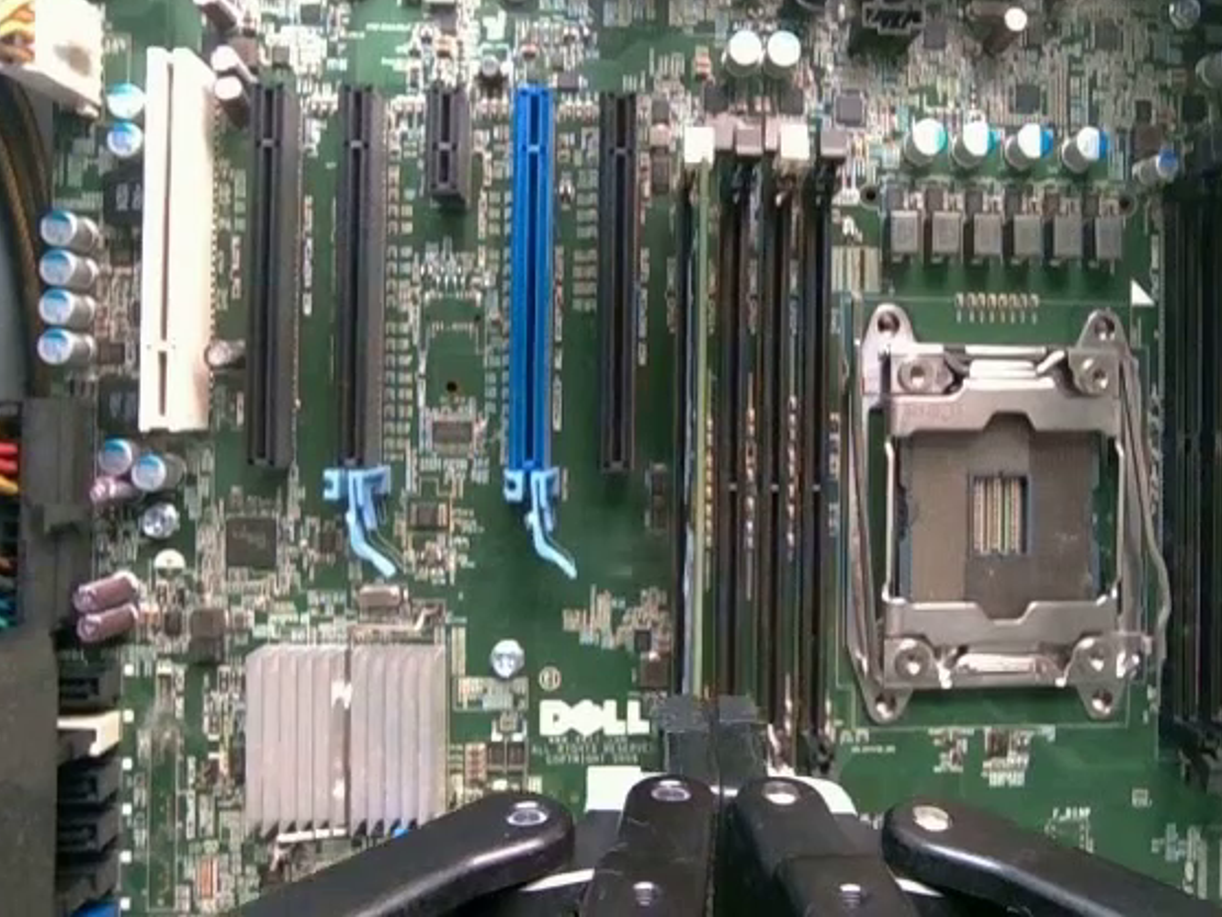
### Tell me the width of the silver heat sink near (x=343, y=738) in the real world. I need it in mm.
45 millimetres.

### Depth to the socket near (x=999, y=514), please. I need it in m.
0.218 metres.

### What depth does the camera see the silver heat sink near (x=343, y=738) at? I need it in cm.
20.3 centimetres.

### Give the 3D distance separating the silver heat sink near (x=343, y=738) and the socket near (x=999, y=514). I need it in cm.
16.9 centimetres.

